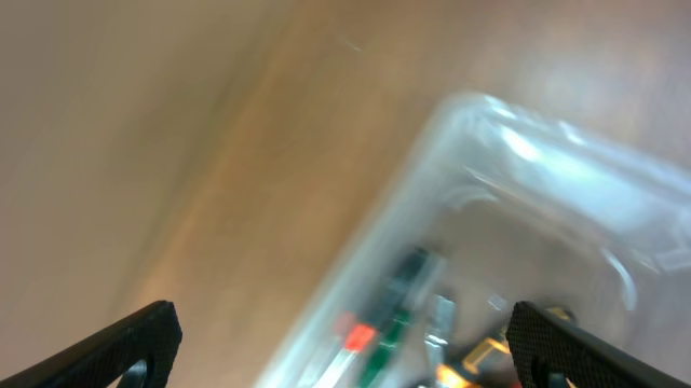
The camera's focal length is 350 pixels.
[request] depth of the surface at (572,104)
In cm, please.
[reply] 31 cm
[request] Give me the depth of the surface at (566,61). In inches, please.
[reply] 13 in
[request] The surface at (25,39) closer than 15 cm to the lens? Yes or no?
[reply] no
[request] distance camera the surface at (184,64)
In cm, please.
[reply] 33 cm
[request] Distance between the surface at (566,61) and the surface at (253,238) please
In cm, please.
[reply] 35 cm
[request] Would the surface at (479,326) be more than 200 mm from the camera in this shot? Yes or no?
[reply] yes
